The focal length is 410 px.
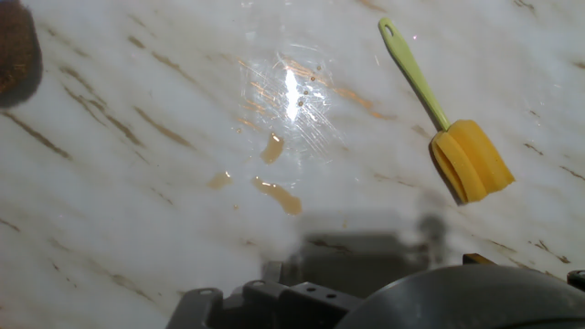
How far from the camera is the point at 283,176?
42.7 centimetres

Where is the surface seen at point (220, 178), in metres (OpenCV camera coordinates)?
(-0.080, 0.013, 0.428)

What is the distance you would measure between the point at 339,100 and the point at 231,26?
5.25 inches

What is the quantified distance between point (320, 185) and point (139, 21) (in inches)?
9.82

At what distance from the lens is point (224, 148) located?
0.43 metres

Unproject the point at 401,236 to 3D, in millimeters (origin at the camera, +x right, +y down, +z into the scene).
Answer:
(107, 72, 428)

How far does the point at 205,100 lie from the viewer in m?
0.43

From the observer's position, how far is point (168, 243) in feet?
1.41

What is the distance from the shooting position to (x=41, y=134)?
1.401 ft

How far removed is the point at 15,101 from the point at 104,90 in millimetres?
92

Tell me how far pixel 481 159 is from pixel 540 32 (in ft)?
0.52

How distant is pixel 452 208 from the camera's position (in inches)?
16.84

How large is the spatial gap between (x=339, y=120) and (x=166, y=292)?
0.830 feet

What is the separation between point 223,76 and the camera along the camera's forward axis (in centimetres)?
42.5

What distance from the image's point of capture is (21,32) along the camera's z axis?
40.7 cm

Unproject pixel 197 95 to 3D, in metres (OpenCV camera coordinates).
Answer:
(-0.103, -0.073, 0.426)

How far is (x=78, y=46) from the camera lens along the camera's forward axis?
1.392ft

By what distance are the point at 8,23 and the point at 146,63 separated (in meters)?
0.13
